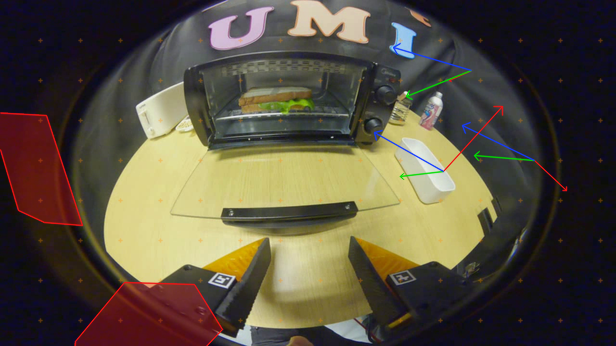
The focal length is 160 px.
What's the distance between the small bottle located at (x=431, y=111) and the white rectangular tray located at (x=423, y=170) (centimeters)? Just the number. 44.7
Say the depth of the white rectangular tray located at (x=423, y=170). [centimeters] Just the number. 21.0
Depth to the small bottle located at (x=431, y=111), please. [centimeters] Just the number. 41.6
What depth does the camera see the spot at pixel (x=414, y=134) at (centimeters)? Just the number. 42.2
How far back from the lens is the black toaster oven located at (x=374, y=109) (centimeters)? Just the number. 22.8
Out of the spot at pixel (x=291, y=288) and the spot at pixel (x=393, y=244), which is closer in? spot at pixel (x=291, y=288)
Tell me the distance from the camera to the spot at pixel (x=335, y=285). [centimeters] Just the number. 12.9
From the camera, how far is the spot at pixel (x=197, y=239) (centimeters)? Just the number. 14.9
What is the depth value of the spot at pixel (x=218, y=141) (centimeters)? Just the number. 23.9
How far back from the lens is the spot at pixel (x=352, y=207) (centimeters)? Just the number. 16.0
